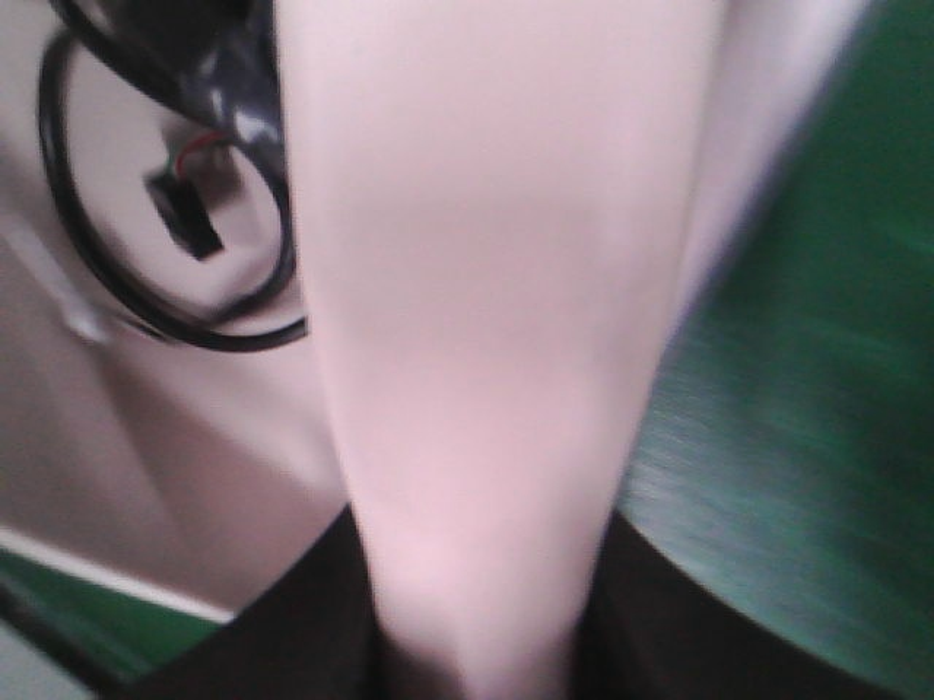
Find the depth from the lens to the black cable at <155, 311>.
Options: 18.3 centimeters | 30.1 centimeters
18.3 centimeters
